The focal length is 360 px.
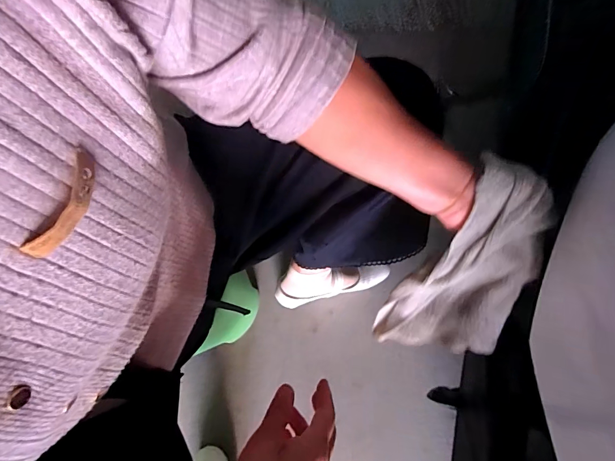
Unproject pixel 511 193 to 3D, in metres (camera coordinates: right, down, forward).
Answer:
(0.190, -0.034, 0.339)

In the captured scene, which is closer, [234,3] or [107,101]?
[107,101]

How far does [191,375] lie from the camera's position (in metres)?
0.743

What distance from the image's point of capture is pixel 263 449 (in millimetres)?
280

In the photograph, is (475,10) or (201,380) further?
(475,10)

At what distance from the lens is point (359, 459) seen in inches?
26.92

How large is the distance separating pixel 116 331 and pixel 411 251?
406 mm

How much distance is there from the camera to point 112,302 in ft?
0.717

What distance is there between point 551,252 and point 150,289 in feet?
1.290

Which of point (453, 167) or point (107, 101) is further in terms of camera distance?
point (453, 167)

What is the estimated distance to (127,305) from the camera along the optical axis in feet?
0.761

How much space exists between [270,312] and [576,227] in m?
0.547

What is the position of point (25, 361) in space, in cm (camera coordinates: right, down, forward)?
(-14.7, 6.8, 19.1)

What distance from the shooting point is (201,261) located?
35.5cm

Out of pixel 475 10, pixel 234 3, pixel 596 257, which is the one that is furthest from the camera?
pixel 475 10

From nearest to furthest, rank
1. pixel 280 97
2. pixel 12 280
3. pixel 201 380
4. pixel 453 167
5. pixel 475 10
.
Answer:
1. pixel 12 280
2. pixel 280 97
3. pixel 453 167
4. pixel 201 380
5. pixel 475 10

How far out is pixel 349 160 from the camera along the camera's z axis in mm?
335

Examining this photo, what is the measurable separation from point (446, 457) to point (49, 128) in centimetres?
73.3

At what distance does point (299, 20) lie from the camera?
265mm

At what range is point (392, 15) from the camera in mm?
947

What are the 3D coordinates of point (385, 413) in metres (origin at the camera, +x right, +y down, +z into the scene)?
(0.144, 0.338, 0.675)

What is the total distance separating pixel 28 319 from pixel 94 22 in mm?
146

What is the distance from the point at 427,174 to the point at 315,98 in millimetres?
125
